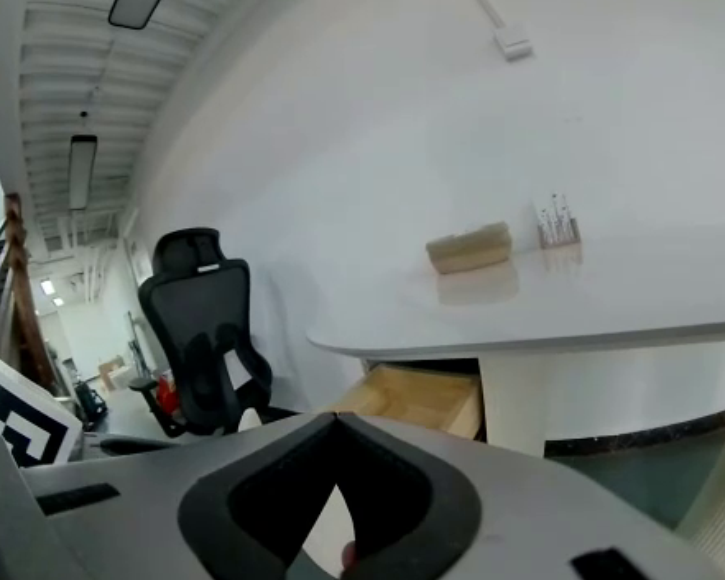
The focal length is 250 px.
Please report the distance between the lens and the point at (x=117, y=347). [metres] 3.125m
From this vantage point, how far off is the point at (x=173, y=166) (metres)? 1.424m
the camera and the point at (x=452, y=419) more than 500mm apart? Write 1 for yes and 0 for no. 0
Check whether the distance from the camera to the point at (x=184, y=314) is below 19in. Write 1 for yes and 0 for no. 0
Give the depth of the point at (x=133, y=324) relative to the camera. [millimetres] 2764mm
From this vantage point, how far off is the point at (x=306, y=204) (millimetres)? 949mm
